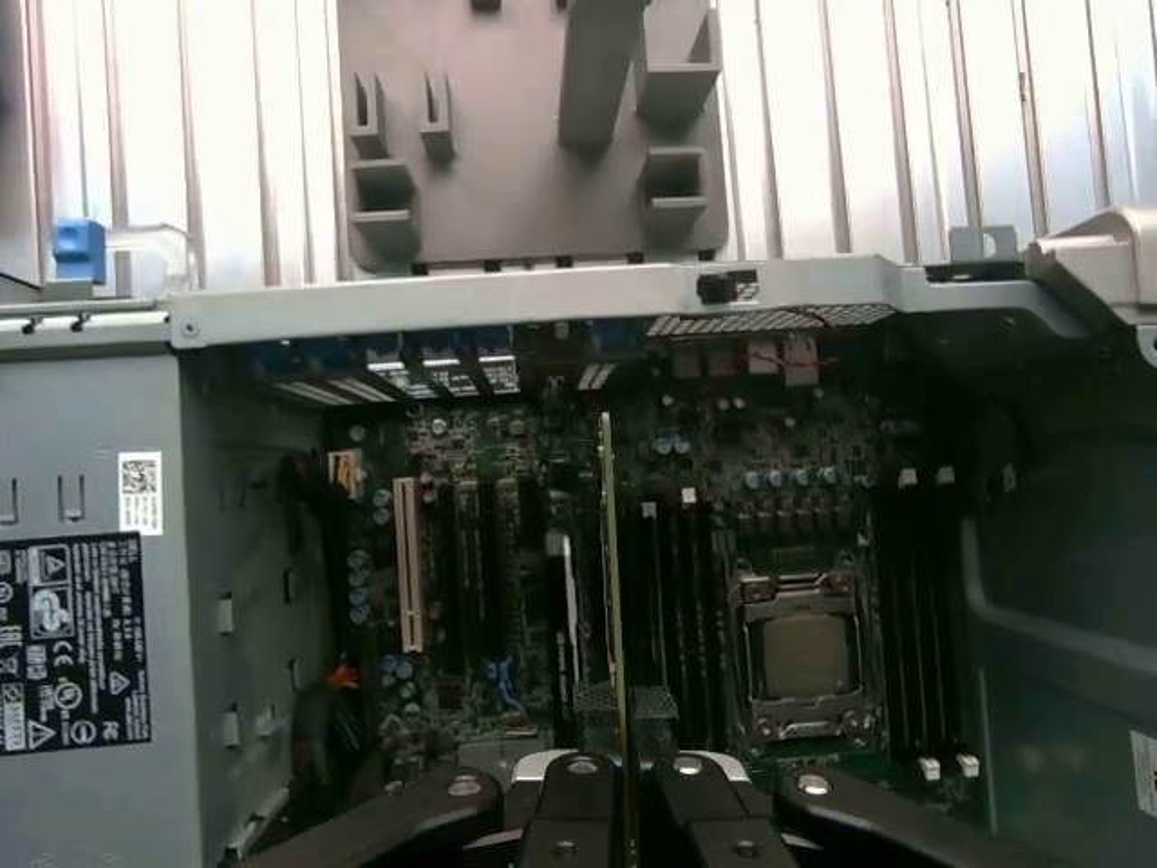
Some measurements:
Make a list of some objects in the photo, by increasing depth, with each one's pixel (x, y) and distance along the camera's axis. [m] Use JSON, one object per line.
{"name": "gray plastic panel", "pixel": [228, 606], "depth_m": 0.242}
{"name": "gray plastic panel", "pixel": [1062, 597], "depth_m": 0.312}
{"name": "green computer motherboard", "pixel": [763, 556], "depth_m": 0.373}
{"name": "gray plastic panel", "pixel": [454, 152], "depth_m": 0.388}

